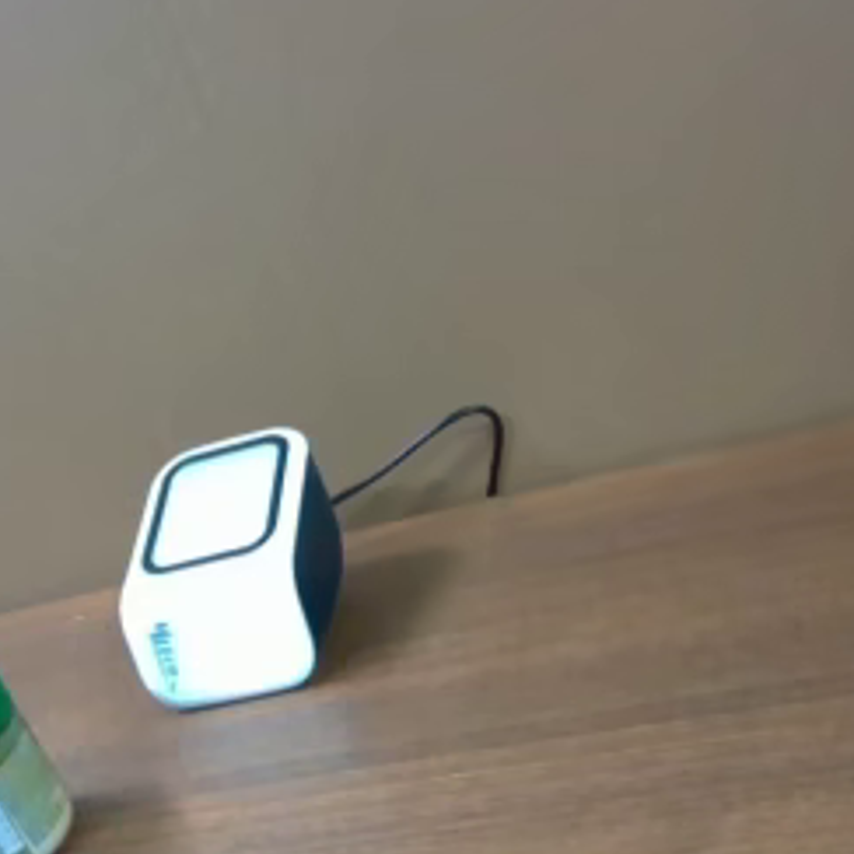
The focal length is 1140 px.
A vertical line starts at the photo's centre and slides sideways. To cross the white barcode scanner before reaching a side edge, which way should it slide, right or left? left
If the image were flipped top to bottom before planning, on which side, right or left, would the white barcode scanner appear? left
